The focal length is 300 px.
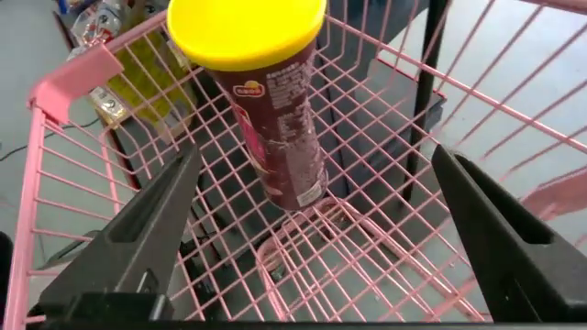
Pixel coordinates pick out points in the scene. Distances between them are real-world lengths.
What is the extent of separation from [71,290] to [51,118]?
0.906 feet

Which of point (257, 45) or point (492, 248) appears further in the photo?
point (257, 45)

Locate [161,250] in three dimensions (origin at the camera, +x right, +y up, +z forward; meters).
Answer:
(-0.037, -0.024, 0.084)

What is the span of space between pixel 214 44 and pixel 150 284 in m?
0.092

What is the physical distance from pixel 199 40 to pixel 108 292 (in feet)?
0.326

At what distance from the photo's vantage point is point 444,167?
0.366 feet

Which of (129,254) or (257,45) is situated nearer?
(129,254)

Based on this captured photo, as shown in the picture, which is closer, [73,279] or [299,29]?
[73,279]

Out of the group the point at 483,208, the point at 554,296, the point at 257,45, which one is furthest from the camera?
the point at 257,45

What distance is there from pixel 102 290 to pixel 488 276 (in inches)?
3.86

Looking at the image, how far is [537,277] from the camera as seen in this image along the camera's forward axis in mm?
66

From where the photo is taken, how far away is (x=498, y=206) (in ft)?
0.288

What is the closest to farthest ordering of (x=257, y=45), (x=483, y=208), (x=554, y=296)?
(x=554, y=296), (x=483, y=208), (x=257, y=45)

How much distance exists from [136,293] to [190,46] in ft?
0.320

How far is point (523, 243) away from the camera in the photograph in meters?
0.073

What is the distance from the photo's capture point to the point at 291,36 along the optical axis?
0.392 feet

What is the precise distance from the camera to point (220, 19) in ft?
0.419

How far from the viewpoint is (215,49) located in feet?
0.398

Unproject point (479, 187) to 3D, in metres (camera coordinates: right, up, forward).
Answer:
(0.057, -0.007, 0.093)

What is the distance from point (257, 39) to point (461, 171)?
9.0cm

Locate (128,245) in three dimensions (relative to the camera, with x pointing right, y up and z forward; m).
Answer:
(-0.040, -0.020, 0.073)

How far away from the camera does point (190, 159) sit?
112mm

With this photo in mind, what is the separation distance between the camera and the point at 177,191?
9.8 centimetres
